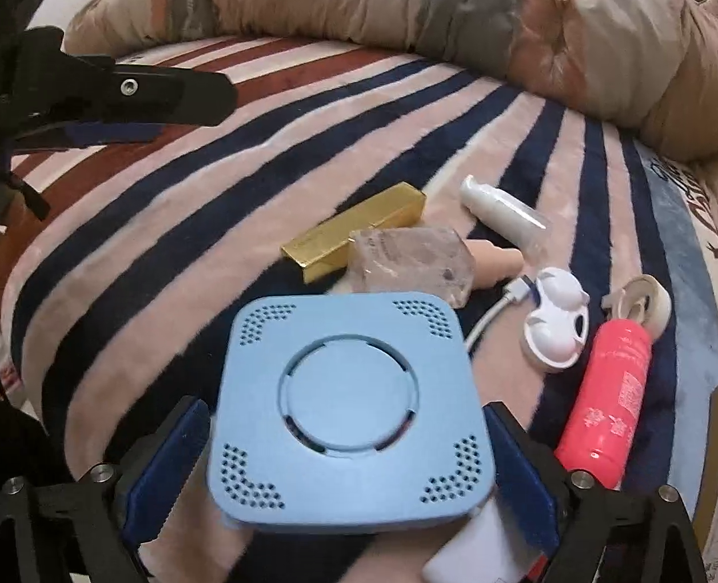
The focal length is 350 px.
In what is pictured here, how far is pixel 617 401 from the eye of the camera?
107 millimetres

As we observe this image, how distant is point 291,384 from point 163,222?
14.8cm

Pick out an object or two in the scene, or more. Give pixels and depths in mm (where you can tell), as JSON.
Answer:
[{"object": "white cable", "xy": [512, 296]}, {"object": "gold rectangular bar-shaped carton", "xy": [359, 218], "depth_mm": 178}, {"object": "white pump bottle", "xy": [500, 214], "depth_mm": 194}, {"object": "small white rectangular block", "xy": [477, 574], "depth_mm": 74}, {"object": "pinkish cap", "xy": [496, 264], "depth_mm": 165}, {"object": "coral-pink cylindrical bottle", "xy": [609, 397], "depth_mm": 111}]

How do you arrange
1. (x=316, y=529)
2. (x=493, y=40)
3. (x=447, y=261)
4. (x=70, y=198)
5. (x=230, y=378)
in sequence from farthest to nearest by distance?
(x=493, y=40) > (x=70, y=198) > (x=447, y=261) > (x=230, y=378) > (x=316, y=529)

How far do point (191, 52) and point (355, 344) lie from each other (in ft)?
2.253

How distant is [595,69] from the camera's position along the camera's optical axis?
1.140 feet

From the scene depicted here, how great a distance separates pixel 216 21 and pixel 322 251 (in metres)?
0.738

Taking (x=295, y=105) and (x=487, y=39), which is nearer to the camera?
(x=295, y=105)

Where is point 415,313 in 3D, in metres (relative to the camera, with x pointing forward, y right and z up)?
(0.120, 0.020, -0.007)

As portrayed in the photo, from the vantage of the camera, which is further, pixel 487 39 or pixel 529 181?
pixel 487 39

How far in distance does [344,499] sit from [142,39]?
939 mm

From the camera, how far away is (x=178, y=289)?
6.17 inches

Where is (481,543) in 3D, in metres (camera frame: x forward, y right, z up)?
(0.081, 0.038, -0.074)

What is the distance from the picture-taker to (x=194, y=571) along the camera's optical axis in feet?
0.268

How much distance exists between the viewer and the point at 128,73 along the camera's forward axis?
0.068 m

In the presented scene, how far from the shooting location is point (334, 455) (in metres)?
0.087

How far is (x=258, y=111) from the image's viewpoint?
0.293 m

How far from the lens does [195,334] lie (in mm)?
143
